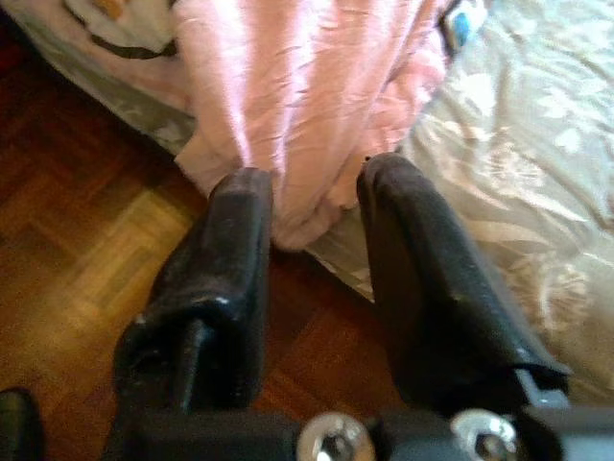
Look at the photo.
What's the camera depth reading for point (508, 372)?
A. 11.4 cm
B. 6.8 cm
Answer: B. 6.8 cm
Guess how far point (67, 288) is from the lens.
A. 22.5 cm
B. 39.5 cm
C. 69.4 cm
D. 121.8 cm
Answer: C. 69.4 cm
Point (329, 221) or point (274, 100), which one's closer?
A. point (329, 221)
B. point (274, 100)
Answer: B. point (274, 100)
